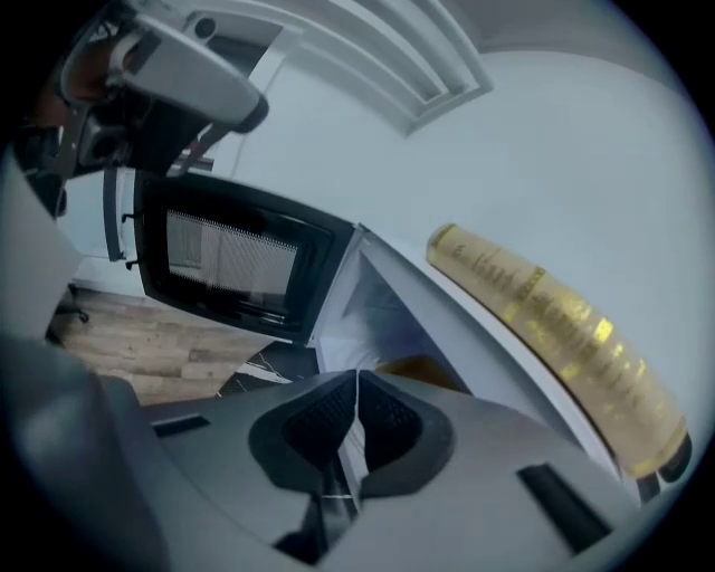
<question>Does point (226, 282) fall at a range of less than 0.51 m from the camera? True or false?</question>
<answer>true</answer>
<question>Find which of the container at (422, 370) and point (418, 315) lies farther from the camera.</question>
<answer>The container at (422, 370) is more distant.</answer>
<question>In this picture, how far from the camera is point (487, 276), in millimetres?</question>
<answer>97 mm or so.</answer>
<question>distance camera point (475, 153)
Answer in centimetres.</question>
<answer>I'd say 52.7 cm.</answer>
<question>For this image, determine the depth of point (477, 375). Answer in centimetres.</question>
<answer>Depth: 7.1 cm.</answer>
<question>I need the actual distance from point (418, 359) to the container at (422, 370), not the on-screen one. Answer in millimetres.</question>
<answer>~22 mm</answer>
